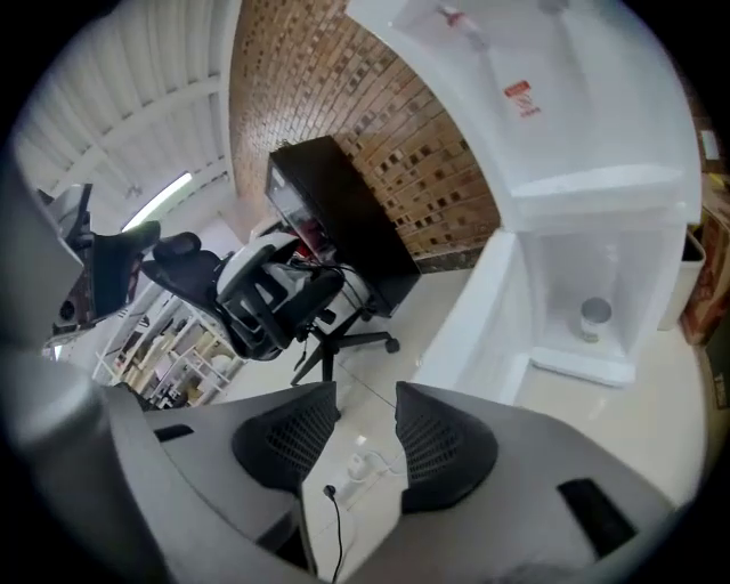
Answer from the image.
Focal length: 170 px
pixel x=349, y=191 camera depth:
82 cm.
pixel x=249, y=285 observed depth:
46 cm.
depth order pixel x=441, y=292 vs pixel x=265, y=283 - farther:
Pixel x=441, y=292.
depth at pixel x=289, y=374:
113 cm.
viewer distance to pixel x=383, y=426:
48 cm.
